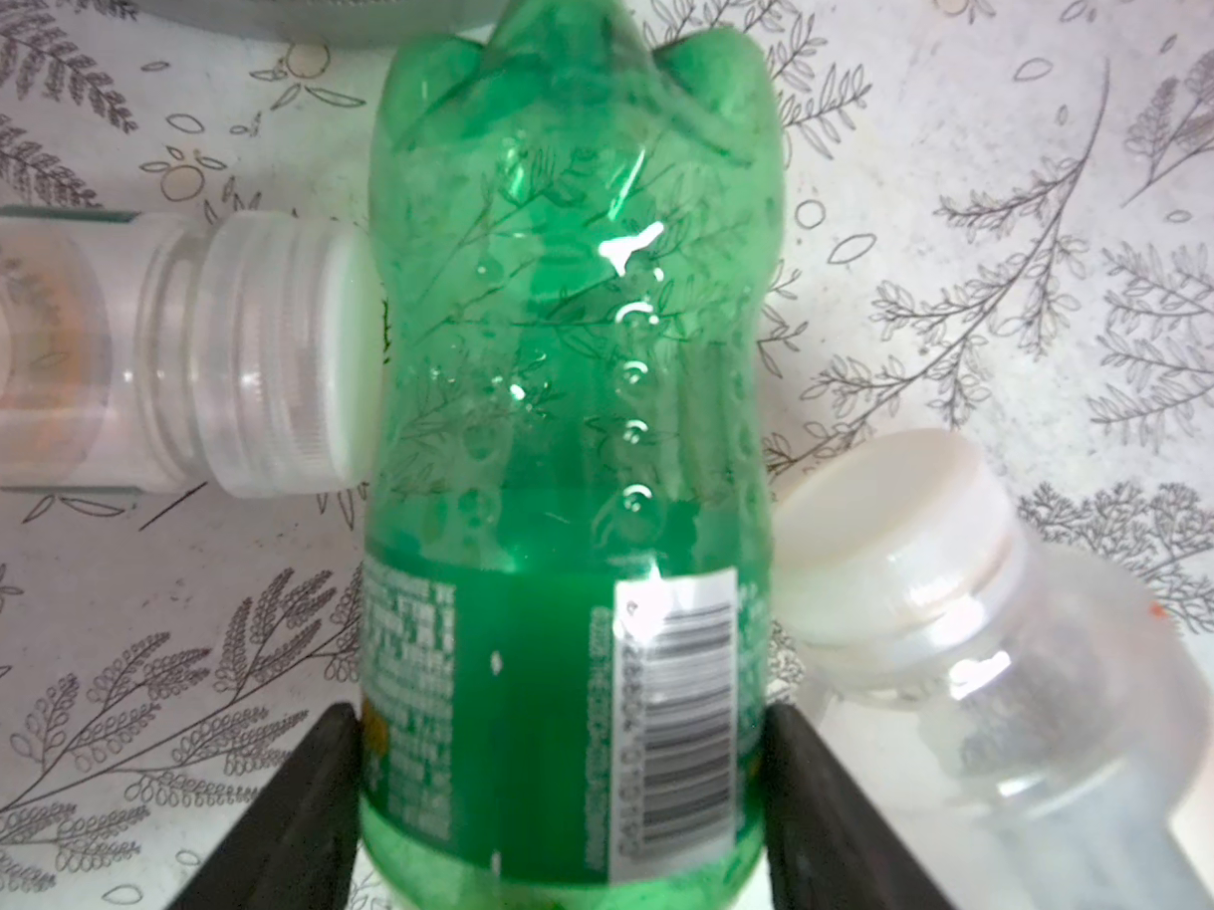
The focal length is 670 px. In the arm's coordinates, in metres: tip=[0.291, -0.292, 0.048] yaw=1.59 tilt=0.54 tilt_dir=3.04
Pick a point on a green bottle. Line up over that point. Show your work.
Green bottle: pixel (548, 745)
Spot straight below the gripper: (559, 746)
Gap right in the picture ≈ -0.003 m
Gap up in the picture ≈ 0.010 m
Picture right, in the arm's axes = (cos(yaw), sin(yaw)) = (cos(1.59), sin(1.59)) = (-0.019, 1.000)
Picture up, in the arm's axes = (-sin(yaw), cos(yaw)) = (-1.000, -0.019)
Move = gap right * picture right + gap up * picture up = -0.003 * (-0.019, 1.000) + 0.010 * (-1.000, -0.019) = (-0.010, -0.003) m
Goal = tip + move = (0.291, -0.292) + (-0.010, -0.003) = (0.281, -0.295) m
Length of the move = sqrt((-0.010)^2 + (-0.003)^2) = 0.010 m
Already lined up (within 0.02 m)? 0.010 < 0.02, so yes
